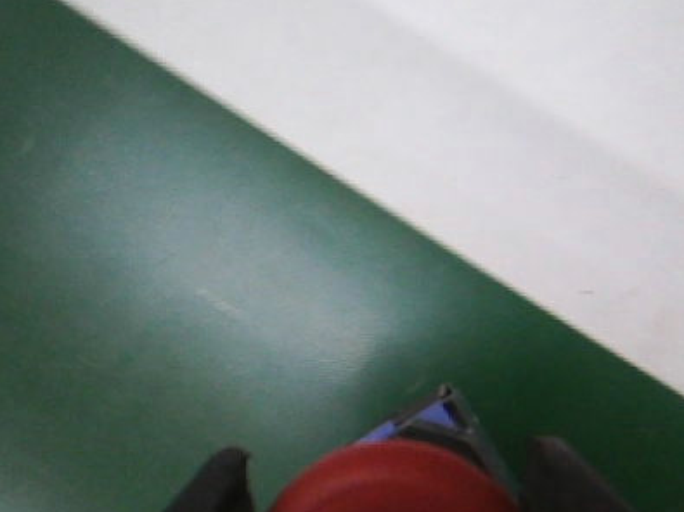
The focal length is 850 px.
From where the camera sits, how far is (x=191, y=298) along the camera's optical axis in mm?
258

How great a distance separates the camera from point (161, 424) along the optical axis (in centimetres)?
25.4

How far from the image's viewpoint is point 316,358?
252 mm

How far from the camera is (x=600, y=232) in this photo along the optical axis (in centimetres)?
31.7

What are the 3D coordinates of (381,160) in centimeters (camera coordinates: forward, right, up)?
(32.8, 1.5, 3.7)

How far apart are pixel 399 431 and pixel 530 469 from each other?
0.218 feet

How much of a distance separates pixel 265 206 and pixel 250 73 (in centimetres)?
9.6

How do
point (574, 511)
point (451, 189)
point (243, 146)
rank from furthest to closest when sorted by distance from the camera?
point (451, 189)
point (243, 146)
point (574, 511)

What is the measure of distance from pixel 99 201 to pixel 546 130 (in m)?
0.167

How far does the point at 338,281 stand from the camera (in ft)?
0.834

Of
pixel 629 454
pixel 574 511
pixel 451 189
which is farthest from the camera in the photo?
pixel 451 189

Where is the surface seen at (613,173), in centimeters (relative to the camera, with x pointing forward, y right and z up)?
(32.1, 10.3, 3.1)

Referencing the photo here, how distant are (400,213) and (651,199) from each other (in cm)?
9.5

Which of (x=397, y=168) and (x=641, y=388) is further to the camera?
(x=397, y=168)

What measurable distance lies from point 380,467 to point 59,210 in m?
0.191

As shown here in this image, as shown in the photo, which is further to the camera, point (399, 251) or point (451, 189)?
point (451, 189)

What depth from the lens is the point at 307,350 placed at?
9.96 inches

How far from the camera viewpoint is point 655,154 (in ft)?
1.056

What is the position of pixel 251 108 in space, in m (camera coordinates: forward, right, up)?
(0.334, -0.035, 0.057)

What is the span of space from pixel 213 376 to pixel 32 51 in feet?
0.381

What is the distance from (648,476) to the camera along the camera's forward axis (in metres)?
0.238

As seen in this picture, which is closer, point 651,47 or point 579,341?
point 579,341

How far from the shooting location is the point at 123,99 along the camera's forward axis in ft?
0.877
